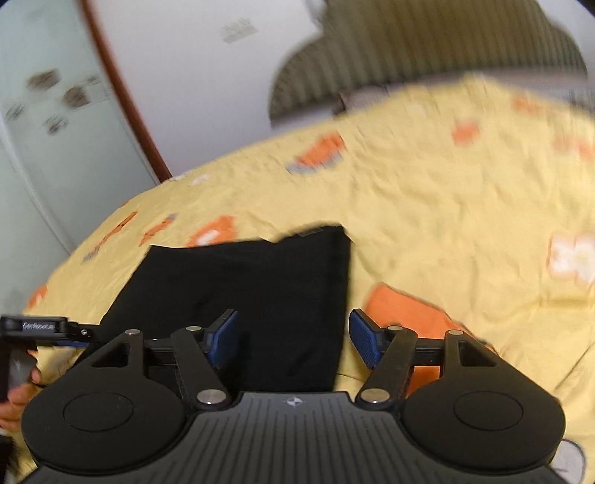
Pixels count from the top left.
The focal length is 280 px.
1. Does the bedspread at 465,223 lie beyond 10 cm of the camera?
Yep
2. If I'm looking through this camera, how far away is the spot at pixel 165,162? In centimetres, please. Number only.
147.8
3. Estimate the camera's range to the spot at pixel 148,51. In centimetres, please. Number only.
107.0
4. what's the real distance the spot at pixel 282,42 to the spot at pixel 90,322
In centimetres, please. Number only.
134.6
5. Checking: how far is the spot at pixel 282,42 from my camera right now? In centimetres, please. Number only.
106.2
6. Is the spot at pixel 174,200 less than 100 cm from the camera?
Yep
